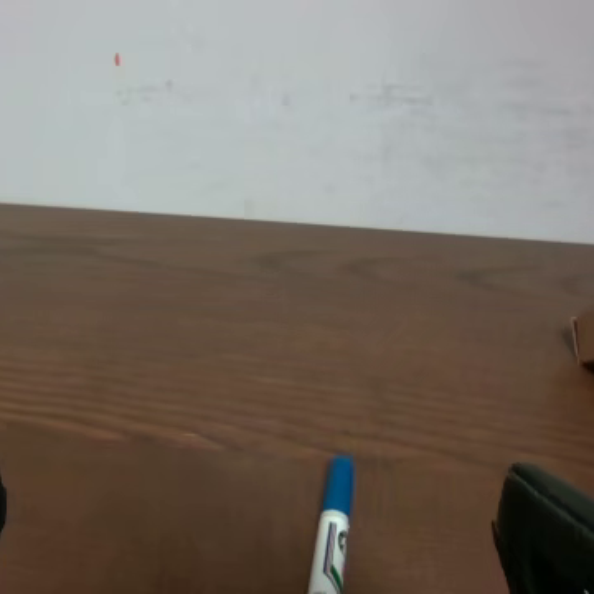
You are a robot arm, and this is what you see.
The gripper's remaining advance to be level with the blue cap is 16.0 centimetres.
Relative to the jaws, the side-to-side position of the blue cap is 5.3 centimetres right.
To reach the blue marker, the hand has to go right.
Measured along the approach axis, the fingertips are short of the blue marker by 12.0 centimetres.
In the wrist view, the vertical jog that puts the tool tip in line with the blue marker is 14.6 centimetres down.
